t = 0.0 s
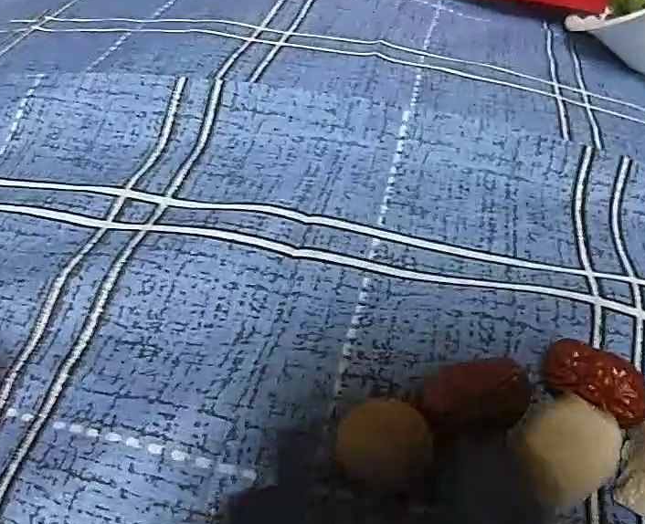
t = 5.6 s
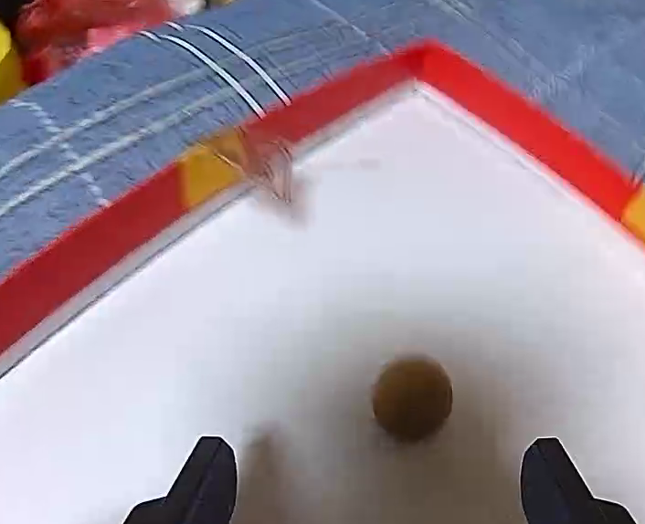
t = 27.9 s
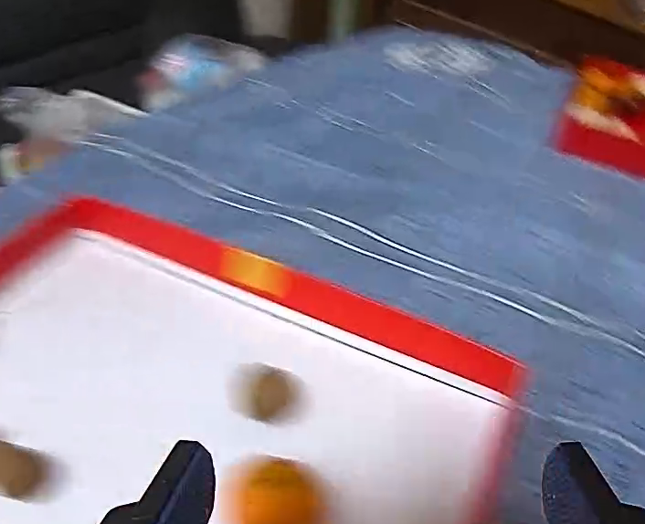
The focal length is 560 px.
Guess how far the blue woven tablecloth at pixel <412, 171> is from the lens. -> 40.8 cm
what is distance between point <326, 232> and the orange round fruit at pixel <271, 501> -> 19.6 cm
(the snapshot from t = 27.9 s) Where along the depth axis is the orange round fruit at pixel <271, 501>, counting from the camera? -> 17.2 cm
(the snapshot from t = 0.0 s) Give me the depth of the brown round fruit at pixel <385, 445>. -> 11.0 cm
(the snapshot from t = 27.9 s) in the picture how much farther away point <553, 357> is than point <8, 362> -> 3.6 cm
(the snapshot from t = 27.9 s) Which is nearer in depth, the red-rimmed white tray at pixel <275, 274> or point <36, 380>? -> point <36, 380>
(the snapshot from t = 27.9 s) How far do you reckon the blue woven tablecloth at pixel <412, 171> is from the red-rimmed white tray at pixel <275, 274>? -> 17.7 cm
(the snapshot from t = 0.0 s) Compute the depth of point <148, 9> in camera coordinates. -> 29.9 cm
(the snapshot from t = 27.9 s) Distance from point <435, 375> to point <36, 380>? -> 18.5 cm
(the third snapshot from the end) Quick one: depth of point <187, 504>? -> 11.4 cm
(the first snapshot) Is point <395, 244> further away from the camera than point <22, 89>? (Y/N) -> N
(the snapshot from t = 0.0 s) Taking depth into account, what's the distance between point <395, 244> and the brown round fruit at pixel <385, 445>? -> 7.6 cm
